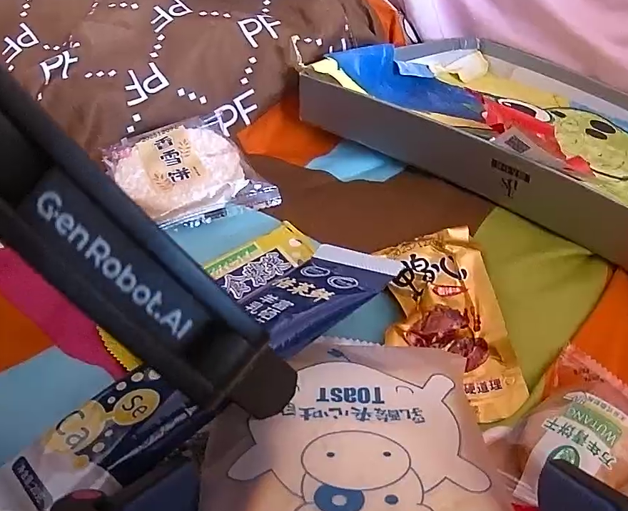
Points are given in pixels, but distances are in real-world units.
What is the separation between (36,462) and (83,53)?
0.292 meters

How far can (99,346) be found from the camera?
0.714ft

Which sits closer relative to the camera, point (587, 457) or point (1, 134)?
point (1, 134)

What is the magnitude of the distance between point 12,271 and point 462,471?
23.2 cm

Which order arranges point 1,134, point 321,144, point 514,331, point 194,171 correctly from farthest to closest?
point 321,144 > point 194,171 > point 514,331 > point 1,134

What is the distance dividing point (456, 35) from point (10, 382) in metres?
0.500

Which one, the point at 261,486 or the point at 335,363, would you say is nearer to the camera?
the point at 261,486

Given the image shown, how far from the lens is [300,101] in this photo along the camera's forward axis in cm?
36.4

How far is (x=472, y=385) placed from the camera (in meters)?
0.218

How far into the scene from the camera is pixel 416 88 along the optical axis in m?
0.429

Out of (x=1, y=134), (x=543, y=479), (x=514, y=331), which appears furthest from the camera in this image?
(x=514, y=331)

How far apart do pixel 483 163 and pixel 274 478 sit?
208 millimetres

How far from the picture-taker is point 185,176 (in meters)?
0.283

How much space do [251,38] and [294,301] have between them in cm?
25.8

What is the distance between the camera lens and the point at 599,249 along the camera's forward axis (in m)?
0.245

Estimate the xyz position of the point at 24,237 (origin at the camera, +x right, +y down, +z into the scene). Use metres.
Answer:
(-0.048, -0.004, 0.078)

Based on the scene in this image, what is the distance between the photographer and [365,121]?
0.327 metres

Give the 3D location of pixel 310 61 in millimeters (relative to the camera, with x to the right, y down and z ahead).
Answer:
(-5, -147, 383)

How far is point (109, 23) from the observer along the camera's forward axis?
346mm

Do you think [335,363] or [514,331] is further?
[514,331]

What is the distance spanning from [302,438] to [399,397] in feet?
0.127

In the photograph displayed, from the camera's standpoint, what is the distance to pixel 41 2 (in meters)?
0.372

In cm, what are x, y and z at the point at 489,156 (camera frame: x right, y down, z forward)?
(9.2, -5.4, 26.9)
